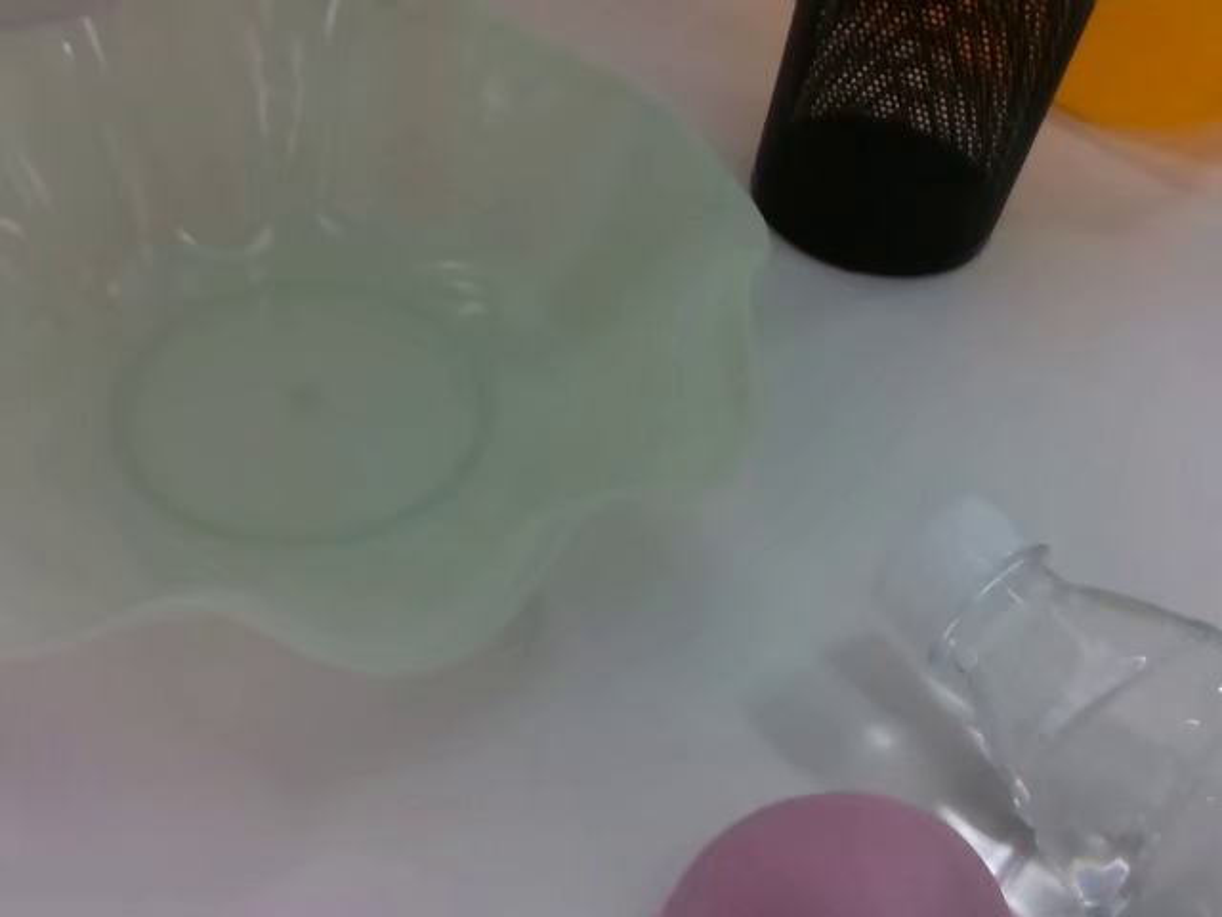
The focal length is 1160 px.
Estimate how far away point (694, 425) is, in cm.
29.4
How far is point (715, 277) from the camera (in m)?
0.292
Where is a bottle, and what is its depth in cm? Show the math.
Position in the image: (1083, 688)
Edges: (982, 744), (1182, 617)
Size in the image = √((1182 − 982)² + (744 − 617)²) = 237 px
Real size ≈ 4.5 cm
Depth = focal length × real size / size in the image = 1160 × 4.5 / 237 = 22.0 cm
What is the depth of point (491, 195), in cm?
33.9
